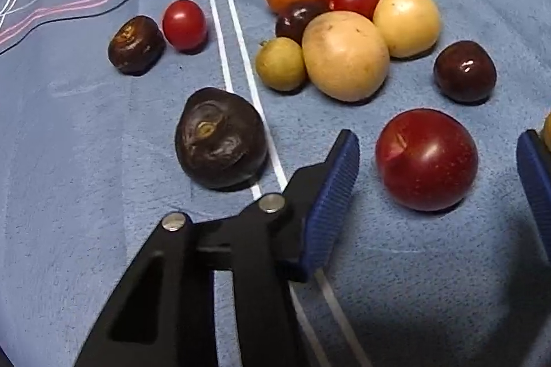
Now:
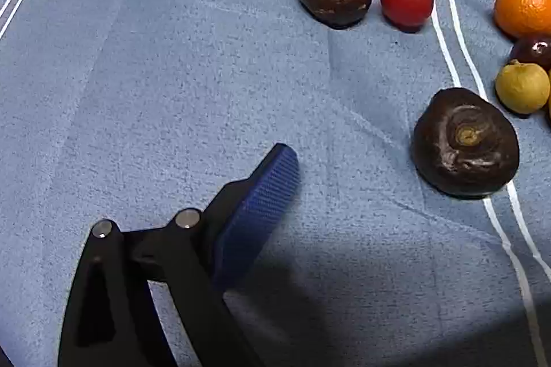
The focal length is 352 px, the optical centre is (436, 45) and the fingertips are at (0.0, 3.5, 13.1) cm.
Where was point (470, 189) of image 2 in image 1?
[222, 180]
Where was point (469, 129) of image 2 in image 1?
[207, 124]
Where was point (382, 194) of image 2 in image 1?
[162, 201]
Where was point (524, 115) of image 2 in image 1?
[291, 91]
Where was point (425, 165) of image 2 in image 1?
[182, 167]
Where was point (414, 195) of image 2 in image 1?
[184, 196]
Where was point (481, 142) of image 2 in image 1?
[221, 132]
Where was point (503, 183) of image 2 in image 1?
[263, 166]
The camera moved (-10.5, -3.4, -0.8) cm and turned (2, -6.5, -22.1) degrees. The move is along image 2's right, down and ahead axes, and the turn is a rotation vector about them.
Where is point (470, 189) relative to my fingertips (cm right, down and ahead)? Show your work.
Match in image 1: (222, 180)
Lens distortion: too large to triangulate
Estimated depth ≈ 13.2 cm
Right of the camera ≈ 1.4 cm
Down from the camera ≈ 5.8 cm
Offset = (right, down, depth) - fingertips = (1.4, 5.8, 13.2) - (0.0, 3.5, 13.1) = (1.4, 2.3, 0.1) cm
Between the fingers? no
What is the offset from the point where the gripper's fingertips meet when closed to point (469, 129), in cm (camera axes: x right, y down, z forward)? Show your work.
Match in image 1: (207, 124)
Lens distortion: too large to triangulate
Estimated depth ≈ 14.2 cm
Right of the camera = (x - centre x) · depth / focal length = (469 - 436) · 14.2 / 352 = 1.3 cm
Down from the camera = (y - centre y) · depth / focal length = (129 - 45) · 14.2 / 352 = 3.4 cm
Offset = (right, down, depth) - fingertips = (1.3, 3.4, 14.2) - (0.0, 3.5, 13.1) = (1.3, -0.1, 1.1) cm
Between the fingers? maybe
